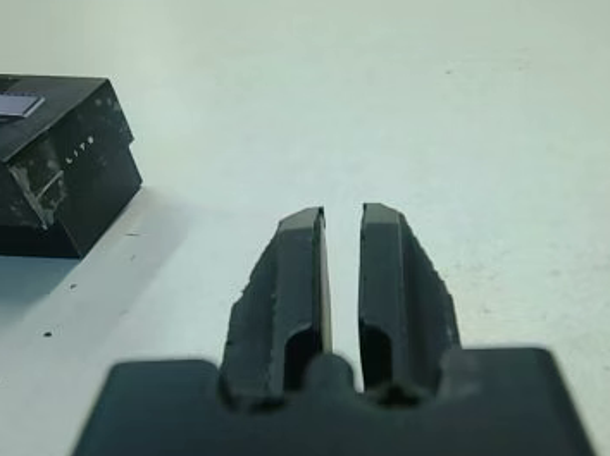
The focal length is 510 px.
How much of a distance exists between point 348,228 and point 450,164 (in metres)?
0.057

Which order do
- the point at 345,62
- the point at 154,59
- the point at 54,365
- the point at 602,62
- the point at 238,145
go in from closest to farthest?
the point at 54,365 < the point at 238,145 < the point at 602,62 < the point at 345,62 < the point at 154,59

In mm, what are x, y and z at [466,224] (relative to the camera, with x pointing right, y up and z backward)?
(56, 1, -175)

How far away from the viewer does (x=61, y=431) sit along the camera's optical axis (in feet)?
0.430

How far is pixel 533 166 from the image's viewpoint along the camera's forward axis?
0.650 ft

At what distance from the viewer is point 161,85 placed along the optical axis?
0.310 metres

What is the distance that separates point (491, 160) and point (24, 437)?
0.595 feet

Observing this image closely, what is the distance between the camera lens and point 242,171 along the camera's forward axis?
221 millimetres

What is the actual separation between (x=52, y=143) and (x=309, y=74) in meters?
0.163

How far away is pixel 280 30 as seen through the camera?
0.367m

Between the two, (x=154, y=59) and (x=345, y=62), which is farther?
(x=154, y=59)

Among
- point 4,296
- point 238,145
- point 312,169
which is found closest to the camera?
point 4,296

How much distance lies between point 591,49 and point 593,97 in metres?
0.064

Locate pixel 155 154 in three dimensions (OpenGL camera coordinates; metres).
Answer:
(-0.068, 0.034, -0.242)

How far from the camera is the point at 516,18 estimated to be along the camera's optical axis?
13.17 inches

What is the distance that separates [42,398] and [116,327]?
2.7 cm

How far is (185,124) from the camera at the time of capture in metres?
0.263

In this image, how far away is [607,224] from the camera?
0.166 m

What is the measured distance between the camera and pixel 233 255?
17.7 centimetres

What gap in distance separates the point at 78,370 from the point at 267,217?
80mm

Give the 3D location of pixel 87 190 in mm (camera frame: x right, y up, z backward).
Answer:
(-77, 13, -188)

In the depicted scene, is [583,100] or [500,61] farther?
[500,61]

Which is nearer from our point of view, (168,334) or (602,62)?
(168,334)
